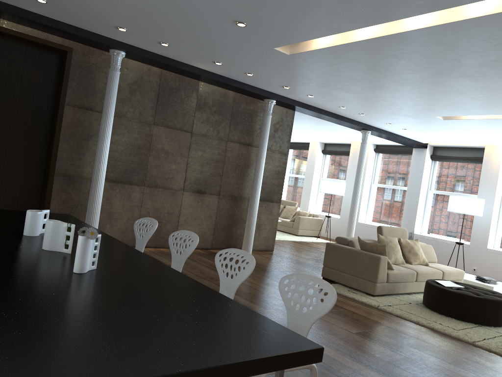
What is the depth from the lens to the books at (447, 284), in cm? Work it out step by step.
Edges: (434, 281), (463, 287)
Real span across the line of sight ≈ 39.6 cm
Span in the image = √((463 - 434)² + (287 - 281)²) = 30 px
Focal length ≈ 430 px
Depth = focal length · real span / span in the image = 430 · 39.6 / 30 = 567.6 cm
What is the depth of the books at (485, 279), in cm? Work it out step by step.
Edges: (475, 277), (496, 281)
Real span across the line of sight ≈ 39.3 cm
Span in the image = √((496 - 475)² + (281 - 277)²) = 21 px
Depth = focal length · real span / span in the image = 430 · 39.3 / 21 = 804.7 cm
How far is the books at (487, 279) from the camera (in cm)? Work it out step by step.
Edges: (475, 277), (496, 281)
Real span across the line of sight ≈ 39.5 cm
Span in the image = √((496 - 475)² + (281 - 277)²) = 21 px
Depth = focal length · real span / span in the image = 430 · 39.5 / 21 = 808.8 cm
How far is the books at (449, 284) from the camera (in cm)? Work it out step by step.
Edges: (435, 281), (463, 286)
Real span across the line of sight ≈ 38.8 cm
Span in the image = √((463 - 435)² + (286 - 281)²) = 28 px
Depth = focal length · real span / span in the image = 430 · 38.8 / 28 = 595.9 cm
